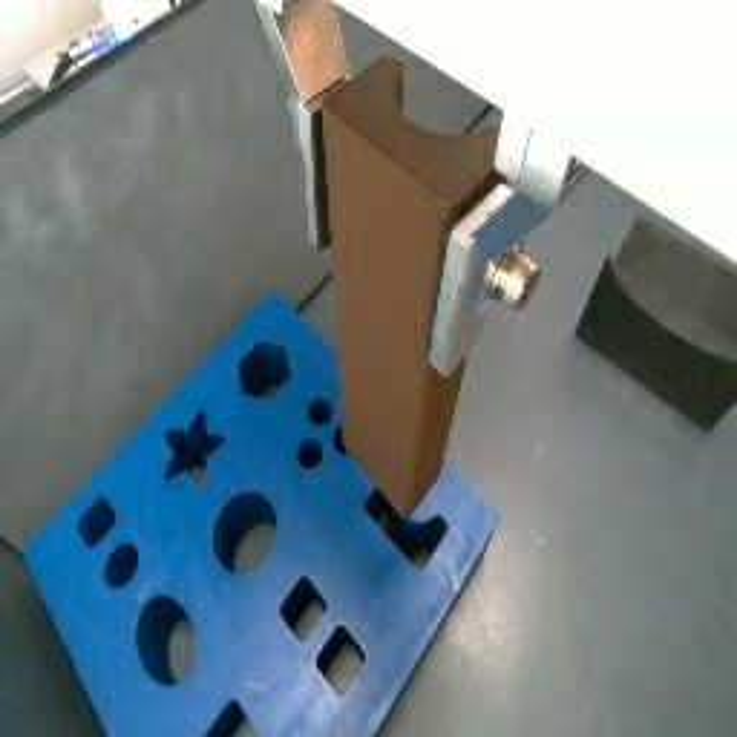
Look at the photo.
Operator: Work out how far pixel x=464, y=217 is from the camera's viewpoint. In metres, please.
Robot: 0.110 m
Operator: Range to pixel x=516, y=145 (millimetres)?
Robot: 92 mm
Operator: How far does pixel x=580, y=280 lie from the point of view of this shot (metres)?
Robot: 0.439 m
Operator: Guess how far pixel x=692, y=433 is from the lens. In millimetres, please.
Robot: 367 mm
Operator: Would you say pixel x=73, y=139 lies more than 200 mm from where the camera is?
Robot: Yes
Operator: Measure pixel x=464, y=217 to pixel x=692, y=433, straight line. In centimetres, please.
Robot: 36.3 cm
